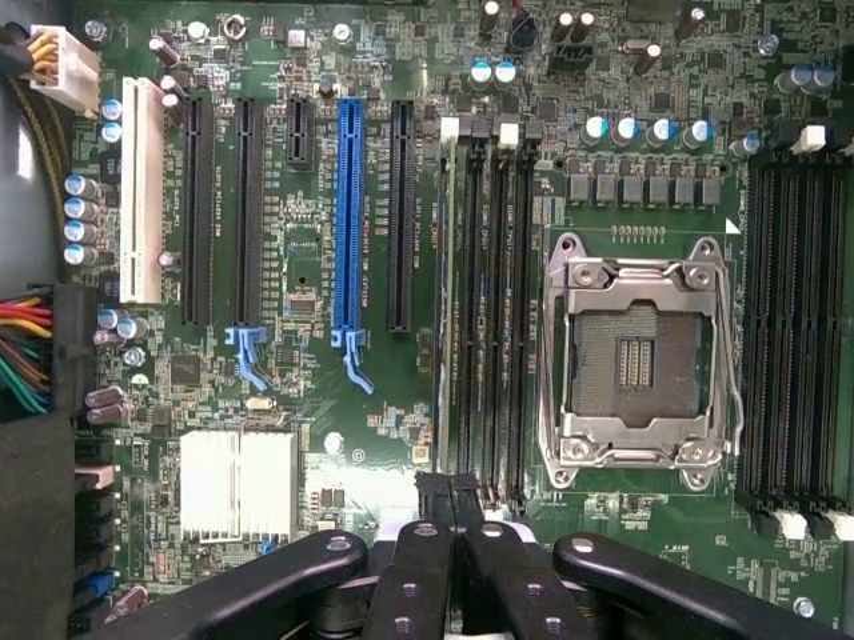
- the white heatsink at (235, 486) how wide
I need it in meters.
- Approximately 0.045 m.
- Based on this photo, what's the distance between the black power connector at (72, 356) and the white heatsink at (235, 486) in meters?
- Approximately 0.079 m.
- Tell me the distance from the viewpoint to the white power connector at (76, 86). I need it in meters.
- Approximately 0.198 m.
